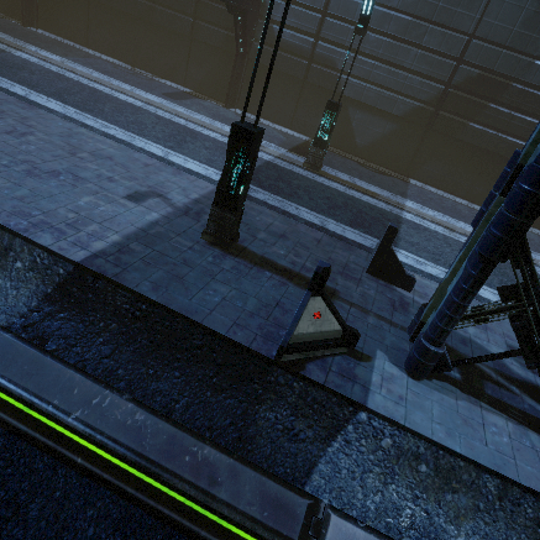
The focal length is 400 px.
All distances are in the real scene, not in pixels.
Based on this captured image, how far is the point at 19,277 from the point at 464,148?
17050mm

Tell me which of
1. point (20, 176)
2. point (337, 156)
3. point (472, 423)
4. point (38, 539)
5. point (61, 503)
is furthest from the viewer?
point (337, 156)

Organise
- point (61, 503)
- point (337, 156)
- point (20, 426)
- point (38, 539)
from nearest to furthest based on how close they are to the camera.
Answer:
point (38, 539) < point (61, 503) < point (20, 426) < point (337, 156)

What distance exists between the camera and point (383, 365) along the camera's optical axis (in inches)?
260

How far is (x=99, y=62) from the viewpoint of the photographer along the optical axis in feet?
62.4

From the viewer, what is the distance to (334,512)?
4756mm

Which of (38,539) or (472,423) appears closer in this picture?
(38,539)

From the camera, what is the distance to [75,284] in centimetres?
660

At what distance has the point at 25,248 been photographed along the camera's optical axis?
6783 mm

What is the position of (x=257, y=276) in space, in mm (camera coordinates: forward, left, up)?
(7719, 227, -101)

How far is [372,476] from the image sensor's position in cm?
564

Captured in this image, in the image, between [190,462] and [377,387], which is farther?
[377,387]

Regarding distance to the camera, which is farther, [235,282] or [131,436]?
[235,282]

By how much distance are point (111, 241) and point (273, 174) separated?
22.5ft

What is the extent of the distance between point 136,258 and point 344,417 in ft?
14.3

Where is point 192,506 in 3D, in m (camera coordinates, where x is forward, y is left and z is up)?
(4.90, 0.92, -2.81)

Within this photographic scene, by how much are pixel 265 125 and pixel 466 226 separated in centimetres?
993

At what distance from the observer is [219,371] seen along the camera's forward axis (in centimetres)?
614

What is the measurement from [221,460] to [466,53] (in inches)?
678

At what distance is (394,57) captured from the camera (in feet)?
52.6

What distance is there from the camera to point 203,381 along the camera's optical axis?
6118mm

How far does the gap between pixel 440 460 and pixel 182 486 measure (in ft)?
11.7

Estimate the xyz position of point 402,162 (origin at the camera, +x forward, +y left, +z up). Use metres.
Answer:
(17.92, -6.16, 5.03)
